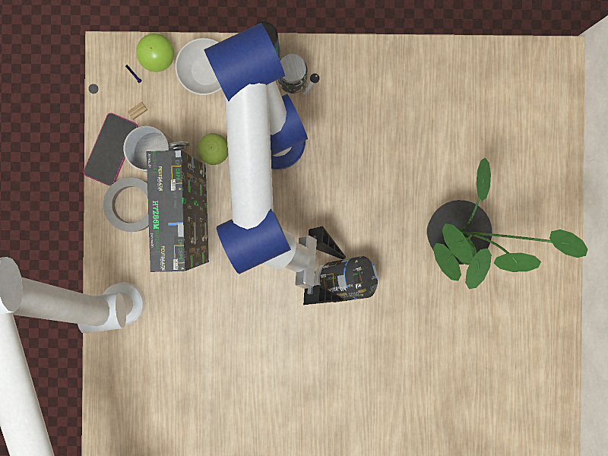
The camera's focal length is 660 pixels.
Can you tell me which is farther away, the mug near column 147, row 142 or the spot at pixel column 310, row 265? mug near column 147, row 142
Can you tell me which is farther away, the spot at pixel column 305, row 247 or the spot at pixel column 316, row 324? spot at pixel column 316, row 324
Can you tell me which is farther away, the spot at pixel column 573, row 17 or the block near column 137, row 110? spot at pixel column 573, row 17
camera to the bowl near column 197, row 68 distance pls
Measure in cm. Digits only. 138
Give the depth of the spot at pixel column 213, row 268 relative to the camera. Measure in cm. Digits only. 139
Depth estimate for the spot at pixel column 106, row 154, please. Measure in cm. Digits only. 138
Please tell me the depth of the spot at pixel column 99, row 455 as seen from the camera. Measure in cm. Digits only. 139
